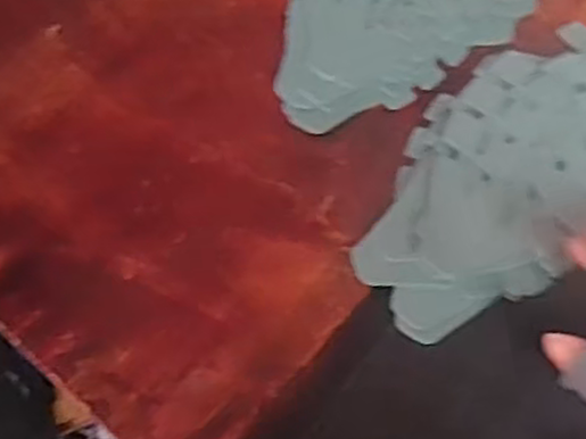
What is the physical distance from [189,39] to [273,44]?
55 mm

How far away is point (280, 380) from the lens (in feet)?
1.517

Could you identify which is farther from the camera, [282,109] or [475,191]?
[282,109]

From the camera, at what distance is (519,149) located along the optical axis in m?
0.482

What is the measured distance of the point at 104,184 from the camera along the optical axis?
0.513 meters

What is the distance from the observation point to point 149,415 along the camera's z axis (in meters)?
0.463

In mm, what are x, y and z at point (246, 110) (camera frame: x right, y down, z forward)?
(-29, -68, 525)

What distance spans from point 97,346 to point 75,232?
2.74 inches

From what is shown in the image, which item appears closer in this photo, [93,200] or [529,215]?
[529,215]

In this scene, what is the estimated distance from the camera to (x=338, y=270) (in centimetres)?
48.8

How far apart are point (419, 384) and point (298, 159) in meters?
0.154

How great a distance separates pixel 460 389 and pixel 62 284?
0.231 metres

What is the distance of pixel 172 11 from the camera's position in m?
0.555

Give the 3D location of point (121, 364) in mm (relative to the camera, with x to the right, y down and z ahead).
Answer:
(-93, 79, 473)

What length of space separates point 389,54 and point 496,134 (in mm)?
88

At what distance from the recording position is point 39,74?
0.543 m

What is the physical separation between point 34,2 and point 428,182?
0.931 ft

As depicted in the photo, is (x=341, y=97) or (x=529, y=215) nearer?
(x=529, y=215)

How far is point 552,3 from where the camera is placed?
1.797 ft

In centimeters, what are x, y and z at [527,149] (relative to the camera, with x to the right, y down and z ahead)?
(13.9, -4.1, 48.2)

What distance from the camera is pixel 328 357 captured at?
1.529 feet
